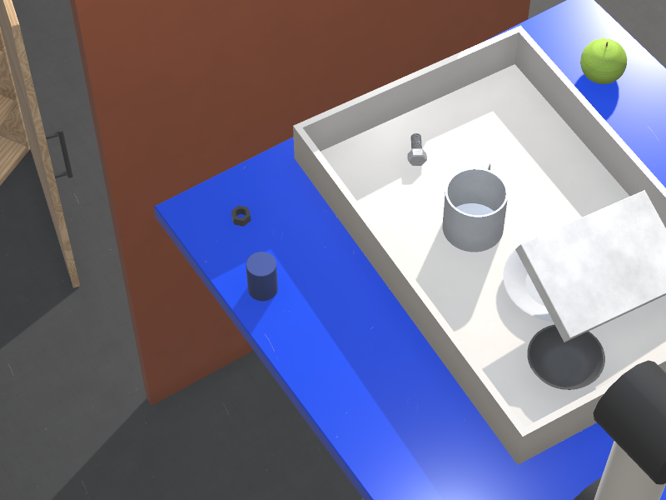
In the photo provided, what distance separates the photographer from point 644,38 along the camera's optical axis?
141.62 inches

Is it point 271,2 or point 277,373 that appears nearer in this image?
point 277,373

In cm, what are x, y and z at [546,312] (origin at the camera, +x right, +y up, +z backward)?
(29.6, -8.6, -223.7)

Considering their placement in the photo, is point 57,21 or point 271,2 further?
point 57,21

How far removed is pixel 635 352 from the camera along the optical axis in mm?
2211

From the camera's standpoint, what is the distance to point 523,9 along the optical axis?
9.250 feet

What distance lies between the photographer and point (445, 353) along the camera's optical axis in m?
2.18

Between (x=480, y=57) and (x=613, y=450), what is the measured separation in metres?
0.91

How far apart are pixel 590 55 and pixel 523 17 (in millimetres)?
394

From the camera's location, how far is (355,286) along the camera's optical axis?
89.85 inches

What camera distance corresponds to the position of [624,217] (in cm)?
224.4

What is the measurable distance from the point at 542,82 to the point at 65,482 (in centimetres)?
116.5

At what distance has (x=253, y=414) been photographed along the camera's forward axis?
9.956 feet

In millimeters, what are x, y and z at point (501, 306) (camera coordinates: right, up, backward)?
(236, -79, -2257)

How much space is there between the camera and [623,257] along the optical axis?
87.53 inches

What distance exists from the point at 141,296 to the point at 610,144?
0.87 meters
